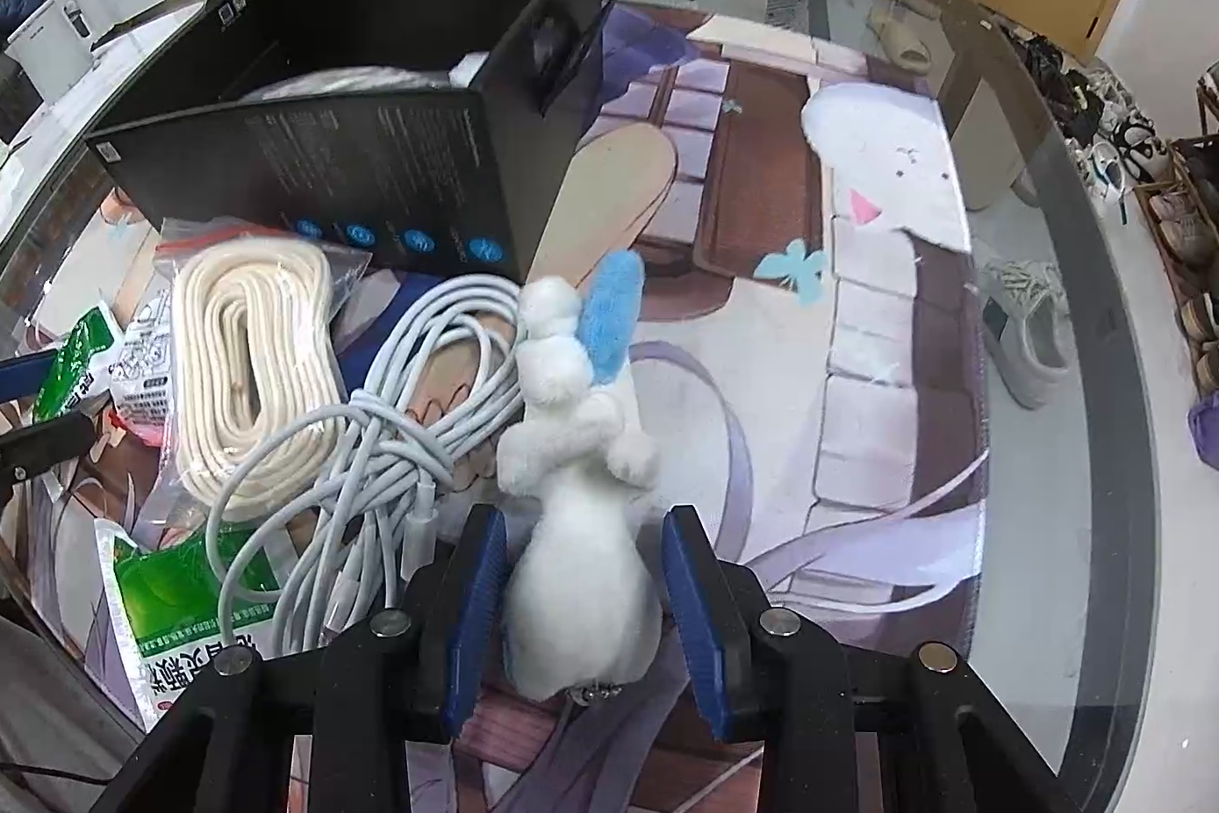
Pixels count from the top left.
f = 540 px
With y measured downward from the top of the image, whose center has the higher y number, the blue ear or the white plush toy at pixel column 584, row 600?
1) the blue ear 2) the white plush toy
2
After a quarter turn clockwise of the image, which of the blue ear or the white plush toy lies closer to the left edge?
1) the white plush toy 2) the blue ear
1
